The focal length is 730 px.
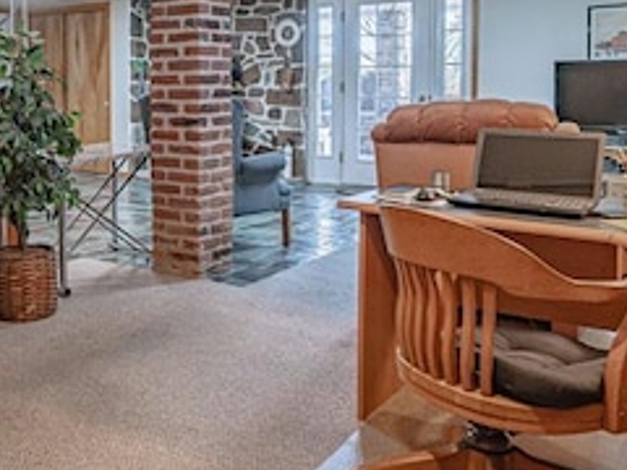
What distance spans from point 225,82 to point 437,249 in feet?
8.65

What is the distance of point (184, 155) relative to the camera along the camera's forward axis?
4.07 metres

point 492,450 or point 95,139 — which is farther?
point 95,139

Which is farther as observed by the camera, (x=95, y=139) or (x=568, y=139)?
(x=95, y=139)

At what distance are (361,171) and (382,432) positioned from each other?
17.0 ft

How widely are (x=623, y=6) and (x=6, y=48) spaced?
5.08 m

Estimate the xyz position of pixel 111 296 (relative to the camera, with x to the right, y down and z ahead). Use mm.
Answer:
(-1076, 324, 3830)

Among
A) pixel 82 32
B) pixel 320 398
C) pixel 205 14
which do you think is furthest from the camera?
pixel 82 32

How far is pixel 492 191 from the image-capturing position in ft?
7.72

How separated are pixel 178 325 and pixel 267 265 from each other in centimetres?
116

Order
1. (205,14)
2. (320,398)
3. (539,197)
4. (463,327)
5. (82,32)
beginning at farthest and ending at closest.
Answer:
(82,32) → (205,14) → (320,398) → (539,197) → (463,327)

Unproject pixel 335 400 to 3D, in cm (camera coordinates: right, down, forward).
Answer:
(5, 57, 281)

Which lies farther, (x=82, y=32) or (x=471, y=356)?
(x=82, y=32)

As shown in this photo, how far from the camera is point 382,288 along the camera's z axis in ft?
8.68

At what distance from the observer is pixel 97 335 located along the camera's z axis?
328 cm

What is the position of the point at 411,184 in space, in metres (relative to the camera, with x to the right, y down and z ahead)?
(0.36, -0.22, 3.10)

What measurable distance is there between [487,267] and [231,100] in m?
2.83

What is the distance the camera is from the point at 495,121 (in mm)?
2766

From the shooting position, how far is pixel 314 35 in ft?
24.5

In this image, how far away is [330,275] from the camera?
14.4ft

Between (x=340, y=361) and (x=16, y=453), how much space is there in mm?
1362

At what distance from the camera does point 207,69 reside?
399 cm

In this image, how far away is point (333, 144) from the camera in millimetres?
7679
